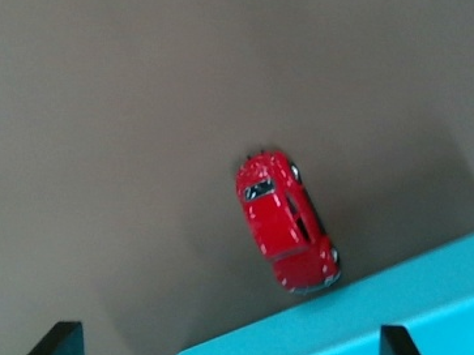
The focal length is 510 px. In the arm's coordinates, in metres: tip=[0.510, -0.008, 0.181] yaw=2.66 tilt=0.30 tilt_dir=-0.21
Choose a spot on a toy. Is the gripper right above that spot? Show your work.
Toy: pixel (286, 221)
Going straight down, the gripper lands at: (327, 192)
Gap right in the image ≈ -0.023 m
Gap up in the image ≈ -0.015 m
Image right, in the arm's axes = (cos(yaw), sin(yaw)) = (cos(2.66), sin(2.66)) = (-0.886, 0.463)
Image up, in the arm's axes = (-sin(yaw), cos(yaw)) = (-0.463, -0.886)
Move = gap right × image right + gap up × image up = -0.023 × (-0.886, 0.463) + (-0.015) × (-0.463, -0.886) = (0.027, 0.003) m
Target = tip + move = (0.510, -0.008) + (0.027, 0.003) = (0.537, -0.005) m
Distance to move = √(0.027² + 0.003²) = 0.027 m
Lined up (within 0.02 m)? 0.027 ≥ 0.02, so no
